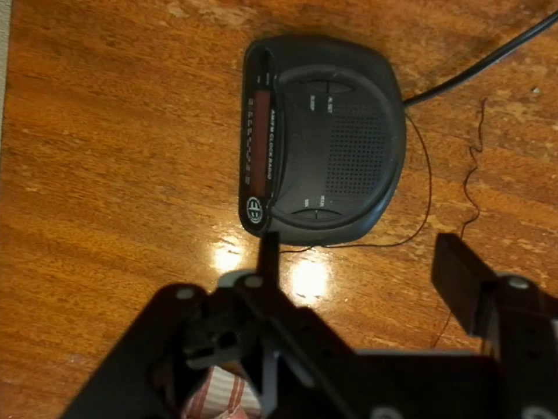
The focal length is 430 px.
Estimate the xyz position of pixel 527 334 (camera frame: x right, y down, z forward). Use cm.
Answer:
(5.4, 2.7, 9.3)

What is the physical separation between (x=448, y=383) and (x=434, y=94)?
232 mm

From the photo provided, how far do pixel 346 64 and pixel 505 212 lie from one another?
174 mm

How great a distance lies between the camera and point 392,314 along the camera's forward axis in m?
0.351

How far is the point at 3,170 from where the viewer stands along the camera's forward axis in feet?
1.061

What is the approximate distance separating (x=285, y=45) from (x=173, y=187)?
0.446ft

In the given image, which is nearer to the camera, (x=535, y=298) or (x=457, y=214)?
(x=535, y=298)

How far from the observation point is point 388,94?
25.8cm

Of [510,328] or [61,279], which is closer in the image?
[510,328]

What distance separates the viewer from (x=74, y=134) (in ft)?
1.031

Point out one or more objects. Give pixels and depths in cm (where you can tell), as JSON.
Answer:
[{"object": "thin dark wire", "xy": [430, 174]}, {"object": "rounded black plastic alarm clock", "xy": [310, 145], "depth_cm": 26.5}]

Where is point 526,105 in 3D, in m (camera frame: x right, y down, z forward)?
(0.174, -0.073, 0.301)

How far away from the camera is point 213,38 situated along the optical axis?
0.293 metres

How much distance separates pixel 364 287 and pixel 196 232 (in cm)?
14.2

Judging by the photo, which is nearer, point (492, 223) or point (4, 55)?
point (492, 223)

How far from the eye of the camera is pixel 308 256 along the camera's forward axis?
1.114 ft

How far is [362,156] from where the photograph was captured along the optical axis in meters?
0.267

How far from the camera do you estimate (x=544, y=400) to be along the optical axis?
0.072 m
